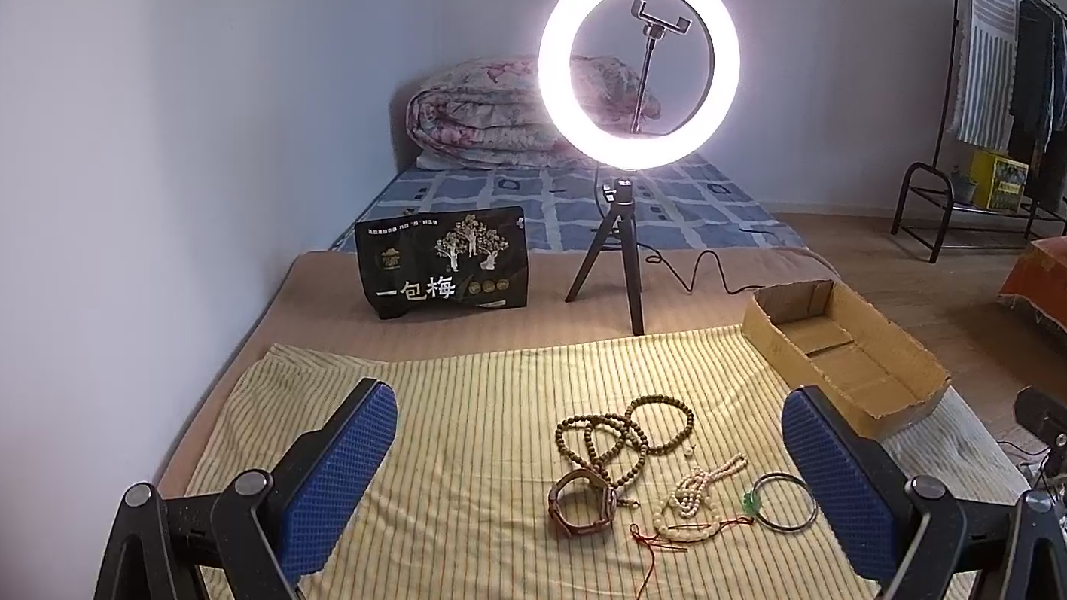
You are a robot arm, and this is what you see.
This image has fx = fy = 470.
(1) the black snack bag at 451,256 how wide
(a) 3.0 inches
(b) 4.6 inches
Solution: (b)
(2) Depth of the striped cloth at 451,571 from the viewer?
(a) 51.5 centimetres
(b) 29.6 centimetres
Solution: (b)
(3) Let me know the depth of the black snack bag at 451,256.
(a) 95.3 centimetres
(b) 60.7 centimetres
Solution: (b)
